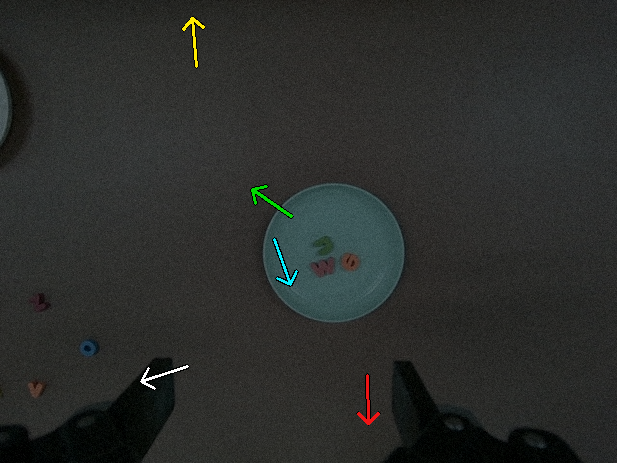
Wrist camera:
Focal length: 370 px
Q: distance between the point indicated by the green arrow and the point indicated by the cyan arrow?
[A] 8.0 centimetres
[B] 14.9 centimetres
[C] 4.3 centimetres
B
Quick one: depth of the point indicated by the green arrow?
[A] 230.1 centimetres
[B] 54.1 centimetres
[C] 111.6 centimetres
B
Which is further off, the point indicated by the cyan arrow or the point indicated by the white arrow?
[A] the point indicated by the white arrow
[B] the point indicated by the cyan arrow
B
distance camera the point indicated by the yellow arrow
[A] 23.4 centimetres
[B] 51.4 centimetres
B
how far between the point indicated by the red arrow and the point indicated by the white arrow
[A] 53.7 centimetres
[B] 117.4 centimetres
A
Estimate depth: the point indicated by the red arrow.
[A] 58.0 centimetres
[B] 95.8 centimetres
A
